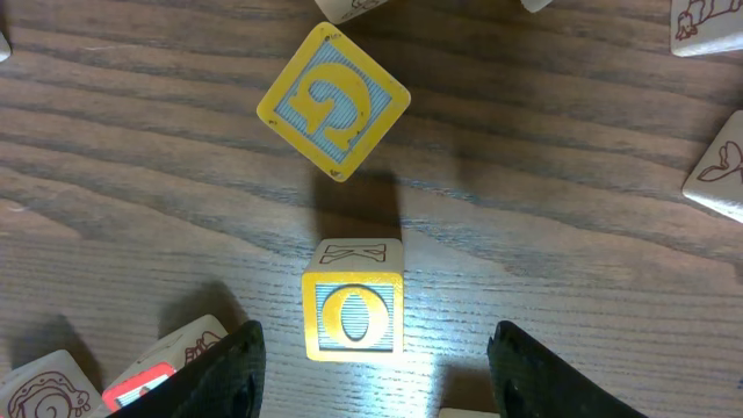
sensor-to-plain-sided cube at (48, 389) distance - 14 cm
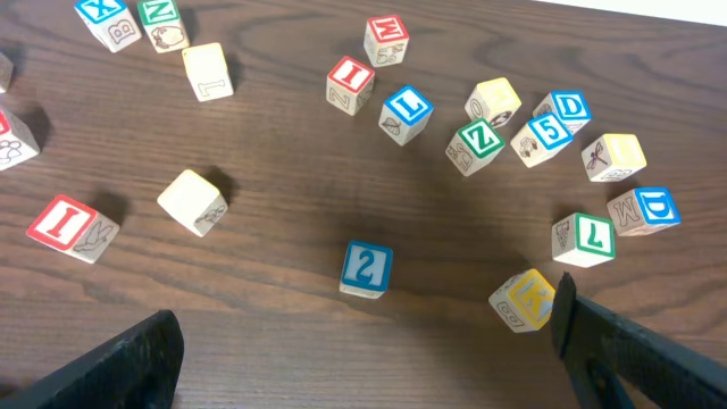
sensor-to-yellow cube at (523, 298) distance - 24 cm
